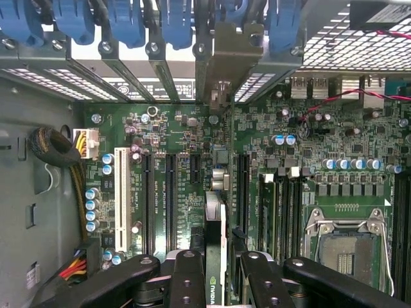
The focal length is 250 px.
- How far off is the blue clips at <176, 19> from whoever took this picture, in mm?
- Its depth is about 95 millimetres.
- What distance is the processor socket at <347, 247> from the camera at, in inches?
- I'd say 8.9 inches.
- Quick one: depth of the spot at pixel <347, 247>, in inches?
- About 8.9 inches.
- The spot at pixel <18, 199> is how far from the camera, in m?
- 0.148 metres from the camera.
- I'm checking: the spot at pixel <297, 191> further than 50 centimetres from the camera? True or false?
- False
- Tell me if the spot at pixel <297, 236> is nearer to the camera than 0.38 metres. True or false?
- True
